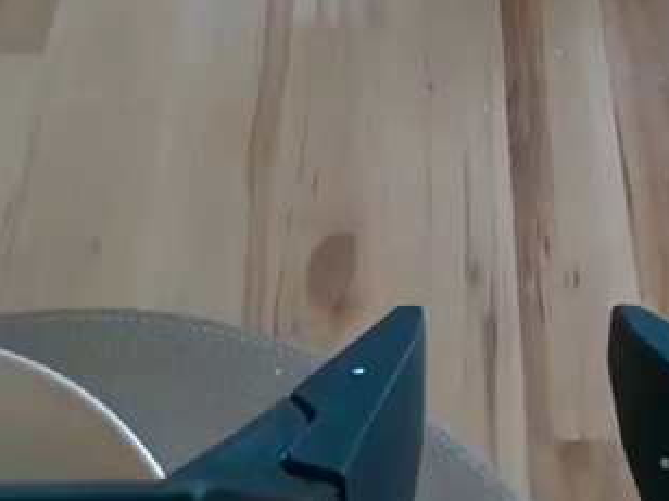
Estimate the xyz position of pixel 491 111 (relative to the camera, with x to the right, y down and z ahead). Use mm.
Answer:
(61, -54, 263)

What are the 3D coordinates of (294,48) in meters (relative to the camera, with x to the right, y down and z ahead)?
(-0.015, -0.080, 0.281)

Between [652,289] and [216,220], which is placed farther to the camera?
[216,220]

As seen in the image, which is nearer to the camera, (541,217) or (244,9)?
(541,217)

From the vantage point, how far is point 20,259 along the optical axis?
258 mm

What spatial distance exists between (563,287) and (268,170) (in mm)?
114

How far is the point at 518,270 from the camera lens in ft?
0.784

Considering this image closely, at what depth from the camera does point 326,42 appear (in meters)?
0.282

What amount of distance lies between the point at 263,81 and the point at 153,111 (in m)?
0.042

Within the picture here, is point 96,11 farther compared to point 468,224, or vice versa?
point 96,11

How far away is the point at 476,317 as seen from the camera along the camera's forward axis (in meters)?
0.234

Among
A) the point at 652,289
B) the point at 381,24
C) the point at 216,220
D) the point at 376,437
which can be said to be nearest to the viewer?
the point at 376,437

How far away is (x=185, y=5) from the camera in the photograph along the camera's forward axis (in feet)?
0.963

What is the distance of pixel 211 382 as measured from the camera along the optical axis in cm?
23.3

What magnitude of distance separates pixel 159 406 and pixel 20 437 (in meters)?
0.037

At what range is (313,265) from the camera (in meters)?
0.247

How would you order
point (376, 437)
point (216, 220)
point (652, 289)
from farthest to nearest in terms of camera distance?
point (216, 220) → point (652, 289) → point (376, 437)

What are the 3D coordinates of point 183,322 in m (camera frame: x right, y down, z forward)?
(-0.047, 0.023, 0.242)

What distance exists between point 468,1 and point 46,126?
0.554 ft

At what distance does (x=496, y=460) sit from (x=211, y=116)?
160 millimetres

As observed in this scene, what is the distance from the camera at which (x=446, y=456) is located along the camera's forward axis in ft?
0.713

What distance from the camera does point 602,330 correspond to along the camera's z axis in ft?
0.748

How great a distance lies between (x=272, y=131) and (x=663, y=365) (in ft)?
0.680
